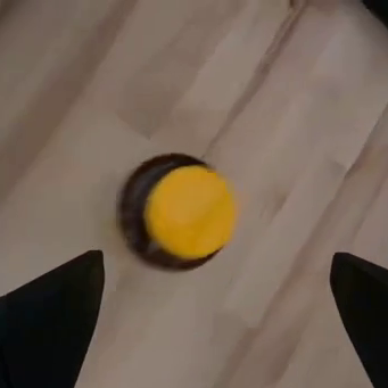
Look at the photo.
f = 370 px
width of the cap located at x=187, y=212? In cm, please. 6.5
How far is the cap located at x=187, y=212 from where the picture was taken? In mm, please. 183
